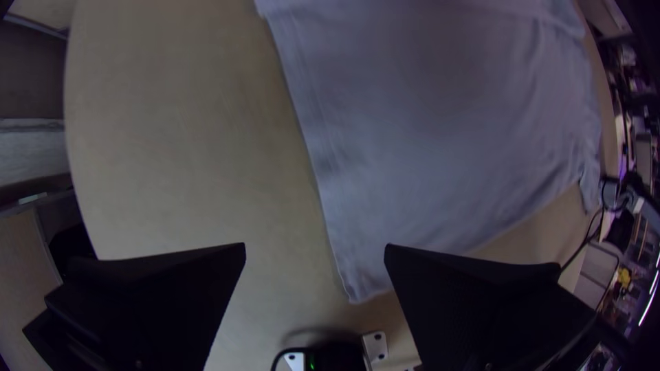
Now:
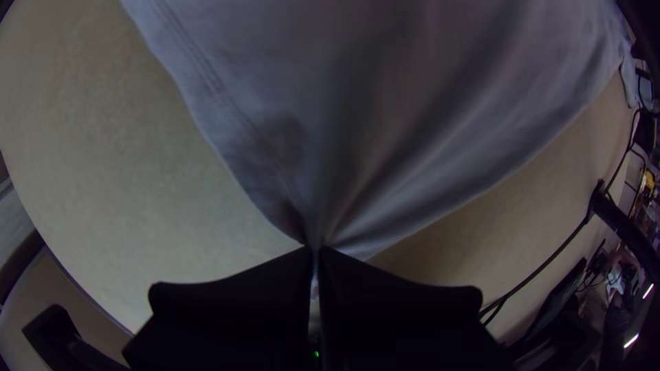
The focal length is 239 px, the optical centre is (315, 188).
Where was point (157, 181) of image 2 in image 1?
[266, 204]
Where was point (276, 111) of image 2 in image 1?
[356, 191]
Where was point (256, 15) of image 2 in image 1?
[363, 138]
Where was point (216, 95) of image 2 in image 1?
[330, 171]
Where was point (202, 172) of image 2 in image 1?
[302, 209]
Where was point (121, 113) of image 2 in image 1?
[258, 151]
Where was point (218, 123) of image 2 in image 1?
[325, 186]
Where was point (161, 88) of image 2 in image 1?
[296, 152]
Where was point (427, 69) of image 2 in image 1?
[431, 188]
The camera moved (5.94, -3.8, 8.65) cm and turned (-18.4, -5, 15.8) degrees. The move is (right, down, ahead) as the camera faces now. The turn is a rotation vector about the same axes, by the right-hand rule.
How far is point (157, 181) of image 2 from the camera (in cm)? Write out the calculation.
In image 1: (266, 204)
Lens distortion: too large to triangulate
Estimated depth: about 11.1 cm
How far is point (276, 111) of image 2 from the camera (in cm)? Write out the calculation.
In image 1: (356, 191)
Lens distortion: small
With the camera's turn undone = (356, 191) rotated by (18.4, 5, -15.8) degrees = (369, 96)
Shift in x = 369 - 276 = 93 px
Pixels from centre = 369 - 315 = 54 px
Depth = (focal length * move right - pixels from centre * move ahead) / shift = (239 * 5.94 - 54 * 8.65) / 93 = (1419.66 - 467.1) / 93 = 952.56 / 93 = 10.2 cm
